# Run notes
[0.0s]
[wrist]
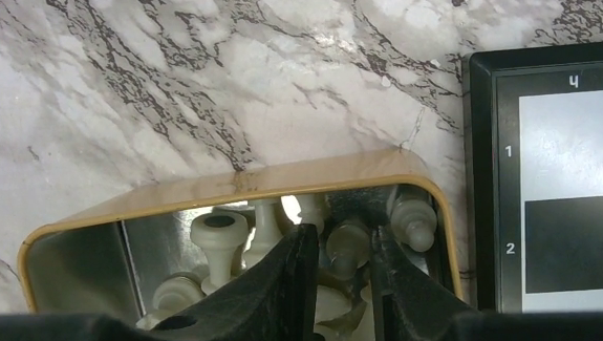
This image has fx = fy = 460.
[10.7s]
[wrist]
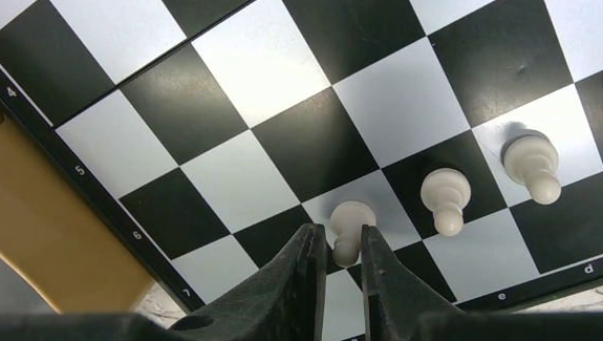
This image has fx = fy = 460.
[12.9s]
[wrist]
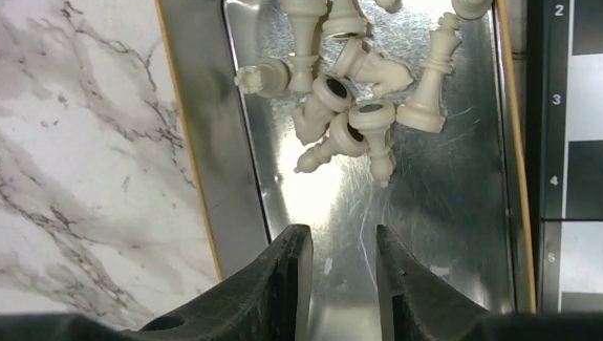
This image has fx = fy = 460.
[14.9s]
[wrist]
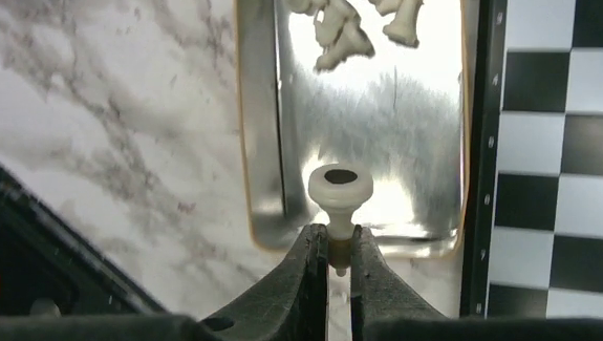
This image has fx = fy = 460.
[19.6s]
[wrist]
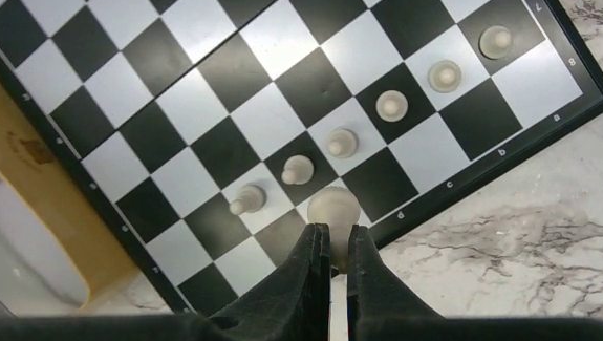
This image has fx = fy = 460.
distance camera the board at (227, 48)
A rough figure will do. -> It's 0.25 metres away.
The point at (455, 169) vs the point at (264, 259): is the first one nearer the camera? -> Yes.
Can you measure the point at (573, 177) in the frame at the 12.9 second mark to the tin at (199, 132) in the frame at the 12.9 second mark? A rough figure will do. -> It comes to 0.15 metres.
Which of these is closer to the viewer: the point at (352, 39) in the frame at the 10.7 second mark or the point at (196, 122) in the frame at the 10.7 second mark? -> It looks like the point at (352, 39) in the frame at the 10.7 second mark is nearer.
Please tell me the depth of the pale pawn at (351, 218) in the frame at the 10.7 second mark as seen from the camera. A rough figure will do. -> The pale pawn at (351, 218) in the frame at the 10.7 second mark sits about 0.15 metres away.
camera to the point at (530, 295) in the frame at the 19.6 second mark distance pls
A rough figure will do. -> The depth is 0.25 metres.
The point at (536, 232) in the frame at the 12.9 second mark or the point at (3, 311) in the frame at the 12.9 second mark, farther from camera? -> My answer is the point at (3, 311) in the frame at the 12.9 second mark.
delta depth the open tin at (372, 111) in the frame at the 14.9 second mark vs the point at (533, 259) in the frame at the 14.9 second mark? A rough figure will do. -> Close to 0.04 metres.
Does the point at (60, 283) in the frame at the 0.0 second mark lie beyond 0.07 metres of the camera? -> Yes.
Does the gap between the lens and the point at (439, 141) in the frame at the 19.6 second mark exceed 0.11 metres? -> Yes.
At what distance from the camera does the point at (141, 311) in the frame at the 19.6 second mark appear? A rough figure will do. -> Looks like 0.32 metres.
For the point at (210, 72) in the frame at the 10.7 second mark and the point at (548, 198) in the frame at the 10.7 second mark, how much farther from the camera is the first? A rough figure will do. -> Around 0.03 metres, I think.
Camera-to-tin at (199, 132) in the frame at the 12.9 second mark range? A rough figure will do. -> 0.18 metres from the camera.
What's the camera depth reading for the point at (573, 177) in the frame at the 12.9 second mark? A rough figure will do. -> Somewhere near 0.16 metres.
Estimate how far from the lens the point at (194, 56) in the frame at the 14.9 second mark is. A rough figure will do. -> I'd say 0.31 metres.
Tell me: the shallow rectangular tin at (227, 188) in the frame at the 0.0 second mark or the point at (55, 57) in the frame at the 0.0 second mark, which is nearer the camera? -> That's the shallow rectangular tin at (227, 188) in the frame at the 0.0 second mark.
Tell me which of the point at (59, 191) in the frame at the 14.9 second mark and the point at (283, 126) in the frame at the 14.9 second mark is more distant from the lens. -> Looks like the point at (59, 191) in the frame at the 14.9 second mark.
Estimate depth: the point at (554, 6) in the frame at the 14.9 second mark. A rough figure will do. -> 0.22 metres.
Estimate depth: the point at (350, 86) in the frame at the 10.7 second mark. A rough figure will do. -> That's 0.14 metres.
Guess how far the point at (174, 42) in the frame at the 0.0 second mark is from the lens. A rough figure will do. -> About 0.16 metres.
